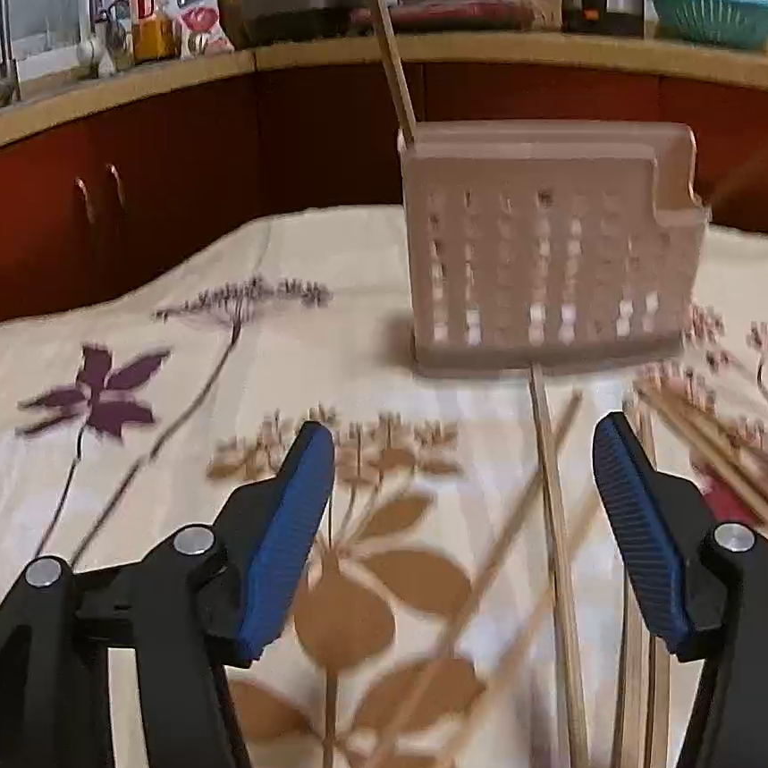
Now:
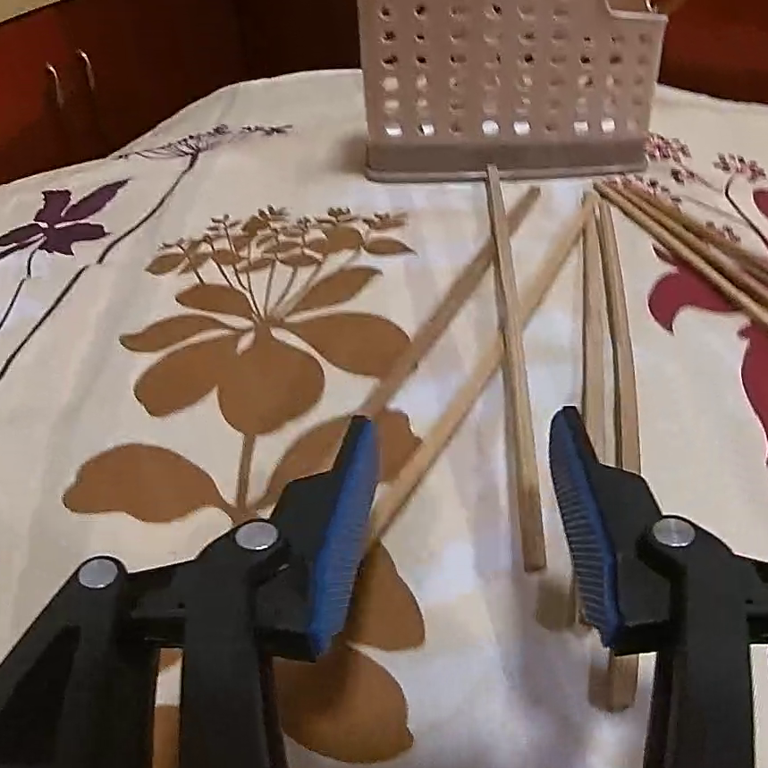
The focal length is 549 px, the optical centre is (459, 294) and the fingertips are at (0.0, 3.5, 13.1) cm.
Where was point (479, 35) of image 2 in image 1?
[527, 242]
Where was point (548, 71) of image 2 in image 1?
[593, 275]
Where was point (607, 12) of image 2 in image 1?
[653, 215]
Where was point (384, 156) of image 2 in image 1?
[431, 359]
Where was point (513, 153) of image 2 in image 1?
[557, 355]
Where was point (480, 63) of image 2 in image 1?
[527, 270]
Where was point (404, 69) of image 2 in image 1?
[452, 277]
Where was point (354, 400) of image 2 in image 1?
[424, 643]
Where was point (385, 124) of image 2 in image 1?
[434, 329]
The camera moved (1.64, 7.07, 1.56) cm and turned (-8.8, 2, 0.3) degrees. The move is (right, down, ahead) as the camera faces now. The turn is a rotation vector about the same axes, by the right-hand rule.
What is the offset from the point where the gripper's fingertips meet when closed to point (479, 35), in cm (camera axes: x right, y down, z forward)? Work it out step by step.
Same point in image 1: (527, 242)
Lens distortion: too large to triangulate
Depth ≈ 27.7 cm
Right of the camera ≈ 1.1 cm
Down from the camera ≈ -14.2 cm
Offset = (right, down, depth) - fingertips = (1.1, -14.2, 27.7) - (0.0, 3.5, 13.1) = (1.1, -17.7, 14.6) cm
Between the fingers? no
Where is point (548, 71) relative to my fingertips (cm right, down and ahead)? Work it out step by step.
Same point in image 1: (593, 275)
Lens distortion: too large to triangulate
Depth ≈ 29.3 cm
Right of the camera ≈ 5.1 cm
Down from the camera ≈ -12.7 cm
Offset = (right, down, depth) - fingertips = (5.1, -12.7, 29.3) - (0.0, 3.5, 13.1) = (5.1, -16.2, 16.2) cm
Between the fingers? no
